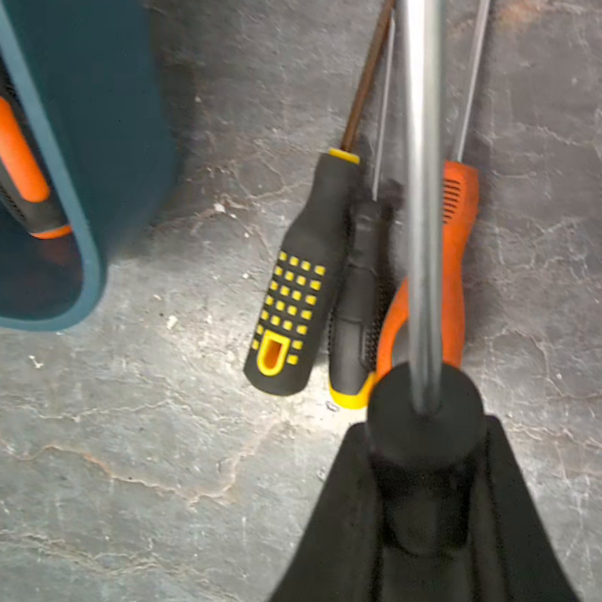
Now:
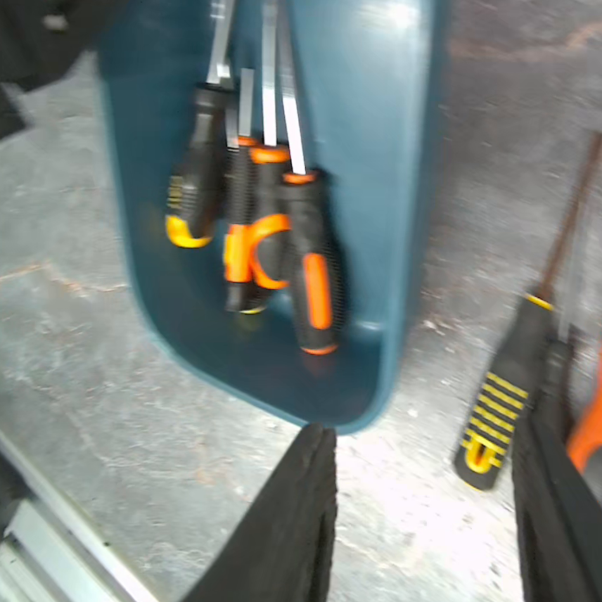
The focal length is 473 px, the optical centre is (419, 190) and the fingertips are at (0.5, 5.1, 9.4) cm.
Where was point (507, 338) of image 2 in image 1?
[305, 207]
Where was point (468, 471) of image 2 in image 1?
[260, 376]
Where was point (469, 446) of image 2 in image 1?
[261, 345]
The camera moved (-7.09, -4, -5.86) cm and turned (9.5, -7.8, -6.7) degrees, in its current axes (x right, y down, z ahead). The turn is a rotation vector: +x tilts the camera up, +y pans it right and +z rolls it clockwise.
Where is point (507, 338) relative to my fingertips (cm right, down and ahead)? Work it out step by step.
Same point in image 1: (305, 207)
Lens distortion: small
Corrected for the turn = (305, 207) rotated by (-9.5, 7.8, 6.7) degrees = (364, 276)
Parallax in x = 364 - 507 = -143 px
Pixels from centre = 364 - 419 = -55 px
Depth = (focal length * move right - pixels from centre * move ahead) / parallax = (473 * (-7.09) - (-55) * (-5.86)) / (-143) = (-3353.57 - 322.3) / (-143) = -3675.87 / (-143) = 25.7 cm
Right of the camera ~ 4.8 cm
Down from the camera ~ 7.5 cm
Offset = (right, down, depth) - fingertips = (4.8, 7.5, 25.7) - (0.5, 5.1, 9.4) = (4.3, 2.4, 16.3) cm
Between the fingers? no
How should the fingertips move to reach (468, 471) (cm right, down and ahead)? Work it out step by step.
Same point in image 1: (260, 376)
Lens distortion: small
Corrected for the turn = (260, 376) rotated by (-9.5, 7.8, 6.7) degrees = (294, 446)
Parallax in x = 294 - 468 = -174 px
Pixels from centre = 294 - 419 = -125 px
Depth = (focal length * move right - pixels from centre * move ahead) / parallax = (473 * (-7.09) - (-125) * (-5.86)) / (-174) = (-3353.57 - 732.5) / (-174) = -4086.07 / (-174) = 23.5 cm
Right of the camera ~ 2.4 cm
Down from the camera ~ 13.1 cm
Offset = (right, down, depth) - fingertips = (2.4, 13.1, 23.5) - (0.5, 5.1, 9.4) = (1.9, 8.0, 14.1) cm
Between the fingers? no
